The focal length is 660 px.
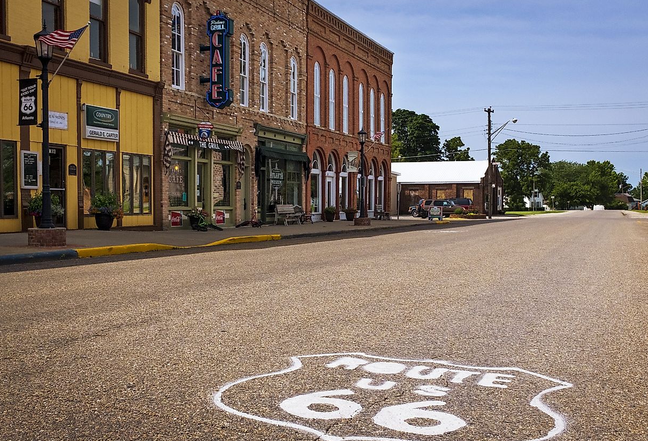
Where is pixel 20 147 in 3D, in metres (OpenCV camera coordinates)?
(-8.16, -1.96, 17.78)

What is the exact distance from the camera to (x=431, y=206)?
54.5m

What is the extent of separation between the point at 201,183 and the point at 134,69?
554 cm

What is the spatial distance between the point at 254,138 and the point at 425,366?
25012 mm

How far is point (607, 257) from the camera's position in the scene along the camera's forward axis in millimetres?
14893

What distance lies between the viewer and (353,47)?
133ft

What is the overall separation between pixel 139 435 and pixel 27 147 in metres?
16.4

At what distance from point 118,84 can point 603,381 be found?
19409 millimetres

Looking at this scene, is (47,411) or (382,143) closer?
(47,411)

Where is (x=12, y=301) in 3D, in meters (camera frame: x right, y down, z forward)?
(-3.66, 0.95, 7.76)

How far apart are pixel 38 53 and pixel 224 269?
7.09 metres

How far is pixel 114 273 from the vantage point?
35.2ft

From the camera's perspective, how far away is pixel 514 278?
10.5 meters

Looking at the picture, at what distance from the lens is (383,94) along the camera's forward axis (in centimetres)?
4644

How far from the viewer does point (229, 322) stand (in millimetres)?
6564

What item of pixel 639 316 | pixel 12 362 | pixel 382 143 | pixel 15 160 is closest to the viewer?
pixel 12 362

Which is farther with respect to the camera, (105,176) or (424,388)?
(105,176)

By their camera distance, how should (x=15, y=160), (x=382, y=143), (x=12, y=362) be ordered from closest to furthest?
(x=12, y=362)
(x=15, y=160)
(x=382, y=143)

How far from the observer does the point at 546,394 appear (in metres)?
4.31

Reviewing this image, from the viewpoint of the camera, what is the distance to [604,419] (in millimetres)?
3822

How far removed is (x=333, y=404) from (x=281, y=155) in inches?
1094

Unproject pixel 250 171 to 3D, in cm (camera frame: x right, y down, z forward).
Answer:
(-322, -215, 2921)

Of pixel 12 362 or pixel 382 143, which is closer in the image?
pixel 12 362
